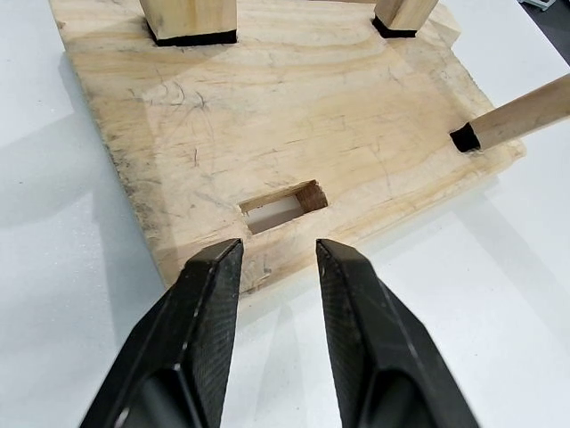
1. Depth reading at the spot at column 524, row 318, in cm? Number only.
15.5
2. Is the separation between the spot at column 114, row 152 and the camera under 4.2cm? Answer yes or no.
no
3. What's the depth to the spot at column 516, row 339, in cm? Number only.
14.9
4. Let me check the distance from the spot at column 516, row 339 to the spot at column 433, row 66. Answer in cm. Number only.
18.2
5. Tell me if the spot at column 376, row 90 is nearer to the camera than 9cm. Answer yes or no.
no
